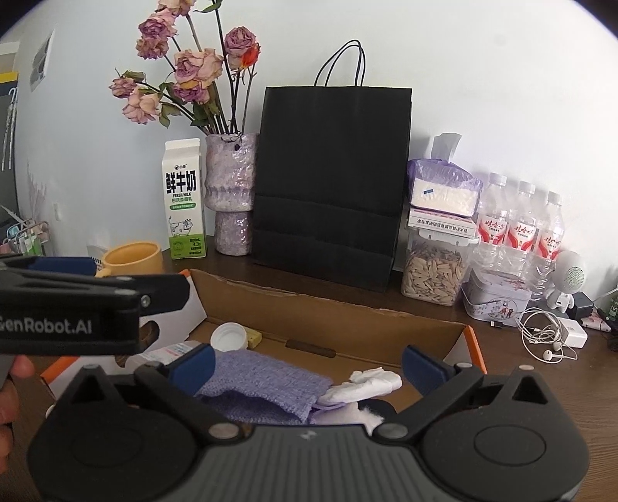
- What's the camera's distance to pixel 440,258? Tell me briefly.
- I'd say 15.9 inches.
- What's the camera's distance to pixel 100,91? Tell me briefly.
- I'd say 25.7 inches.
- What's the camera's distance to the cloth seen at 263,382? Tell me briefly.
- I'd say 6.7 inches.
- What's the camera's distance to pixel 414,236? Tell me briefly.
- I'd say 15.8 inches.
- What's the camera's distance to the box seen at 348,321? Tell me briefly.
- I'd say 11.5 inches.
- What's the camera's distance to the cap seen at 229,337? Tell me briefly.
- I'd say 11.6 inches.
- the camera and the small yellow block seen at 254,337 more than 9.1 inches apart? True or false?
- true
